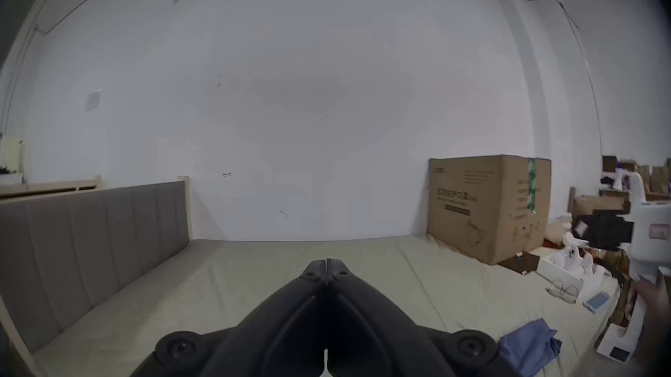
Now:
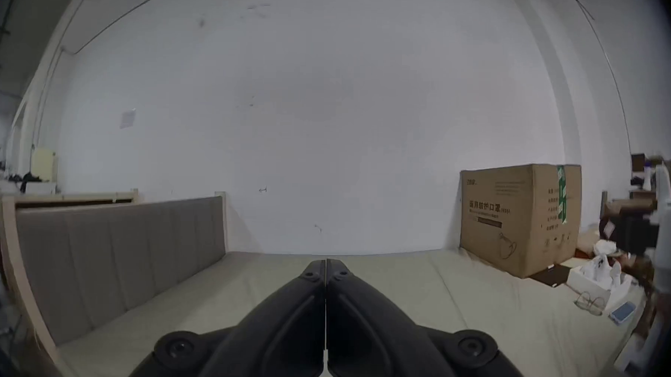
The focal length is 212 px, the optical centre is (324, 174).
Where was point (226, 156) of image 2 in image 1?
[190, 139]
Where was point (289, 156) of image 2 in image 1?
[254, 140]
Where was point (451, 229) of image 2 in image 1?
[418, 216]
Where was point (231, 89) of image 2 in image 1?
[197, 69]
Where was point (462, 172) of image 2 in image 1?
[431, 160]
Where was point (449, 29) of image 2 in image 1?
[425, 19]
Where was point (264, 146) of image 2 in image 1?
[229, 129]
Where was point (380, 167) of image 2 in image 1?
[347, 152]
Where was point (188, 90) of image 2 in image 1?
[153, 70]
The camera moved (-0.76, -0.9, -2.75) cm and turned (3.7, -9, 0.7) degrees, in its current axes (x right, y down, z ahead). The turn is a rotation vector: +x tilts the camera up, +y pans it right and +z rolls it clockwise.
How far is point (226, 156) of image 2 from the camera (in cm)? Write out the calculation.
Match in image 1: (190, 139)
Lens distortion: too large to triangulate
Depth by eye: about 127.2 cm
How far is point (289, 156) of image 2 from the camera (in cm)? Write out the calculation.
Match in image 1: (254, 140)
Lens distortion: small
With the camera's turn undone = (254, 140) rotated by (-3.7, 9, -0.7) degrees = (289, 156)
Disparity in x = 289 - 289 = 0 px, too small to triangulate
Depth by eye: about 125.0 cm
